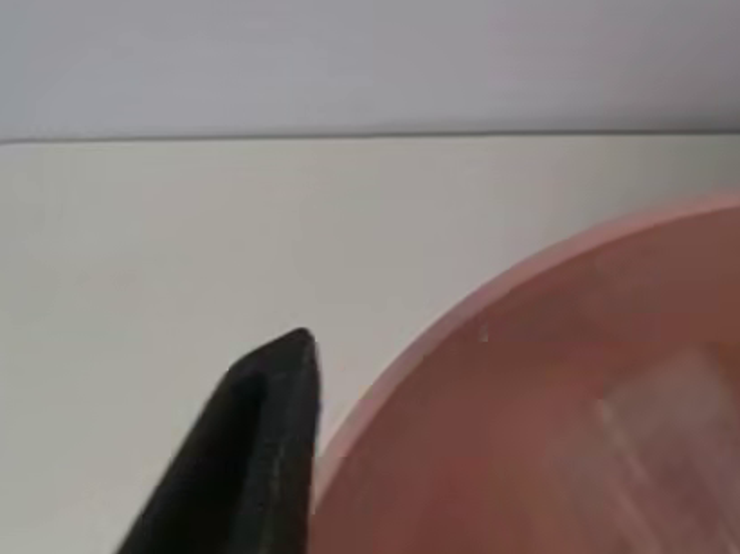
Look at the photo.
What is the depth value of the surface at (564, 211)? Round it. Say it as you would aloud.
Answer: twenty-five centimetres
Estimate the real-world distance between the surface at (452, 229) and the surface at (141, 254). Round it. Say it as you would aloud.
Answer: seven centimetres
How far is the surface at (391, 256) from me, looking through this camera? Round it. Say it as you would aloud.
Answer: twenty-four centimetres
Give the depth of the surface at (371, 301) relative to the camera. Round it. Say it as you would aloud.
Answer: twenty-four centimetres
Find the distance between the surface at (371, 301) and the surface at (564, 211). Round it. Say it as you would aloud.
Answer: five centimetres
